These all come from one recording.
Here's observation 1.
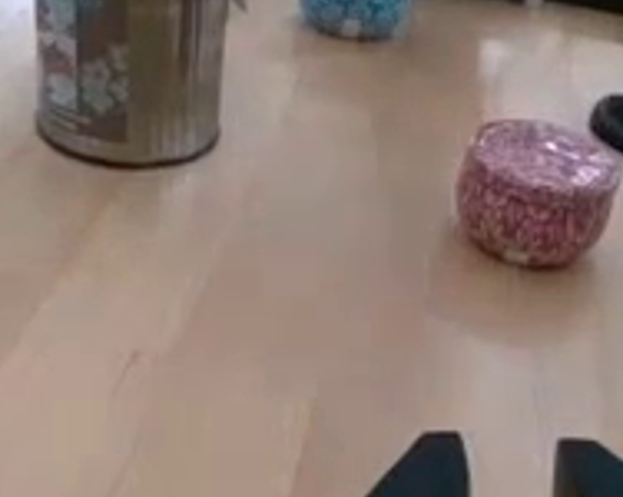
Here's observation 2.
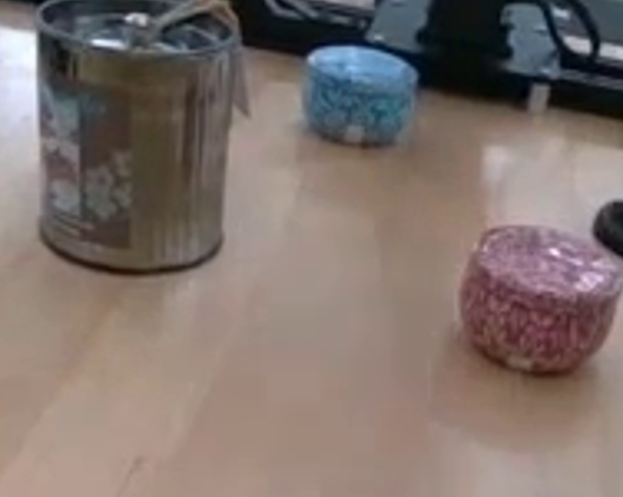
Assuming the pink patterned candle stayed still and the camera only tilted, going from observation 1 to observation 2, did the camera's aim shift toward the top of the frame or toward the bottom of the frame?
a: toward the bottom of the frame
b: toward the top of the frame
b: toward the top of the frame
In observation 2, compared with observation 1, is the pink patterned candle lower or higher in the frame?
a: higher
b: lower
b: lower
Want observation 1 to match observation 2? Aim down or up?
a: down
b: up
b: up
